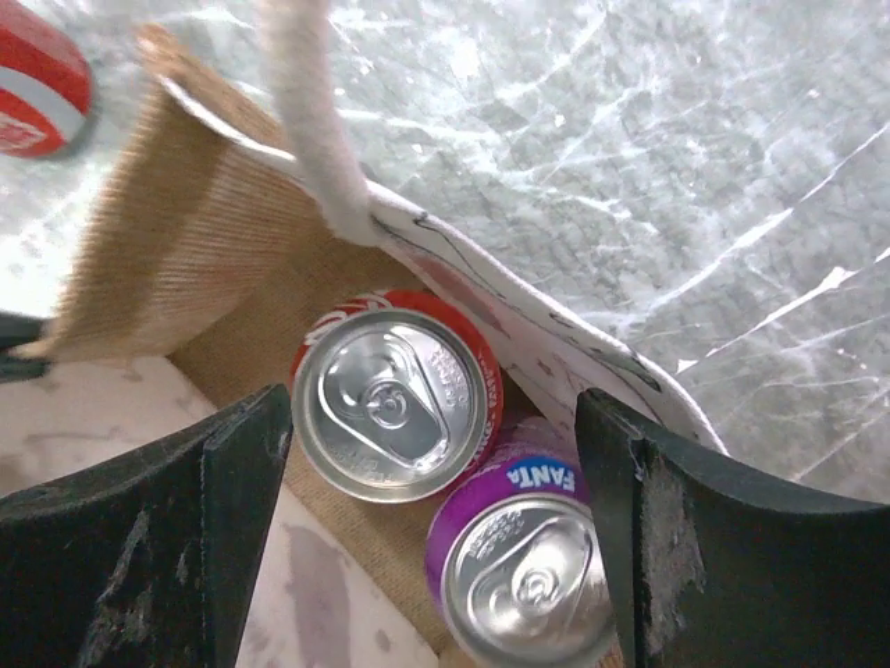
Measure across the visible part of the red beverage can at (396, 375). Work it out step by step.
True size ~ 6.0 cm
Edges: (393, 290), (401, 501)
Size in the image = sqrt((401 - 393)**2 + (501 - 290)**2) = 211 px
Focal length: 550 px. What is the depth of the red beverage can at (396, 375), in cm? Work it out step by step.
Distance from the camera = focal length * true size / size in the image = 550 * 6.0 / 211 = 15.6 cm
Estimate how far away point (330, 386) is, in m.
0.152
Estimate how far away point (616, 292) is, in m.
0.264
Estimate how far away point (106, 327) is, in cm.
12.8
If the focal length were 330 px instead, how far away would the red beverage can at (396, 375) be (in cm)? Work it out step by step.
Distance from the camera = focal length * true size / size in the image = 330 * 6.0 / 211 = 9.4 cm
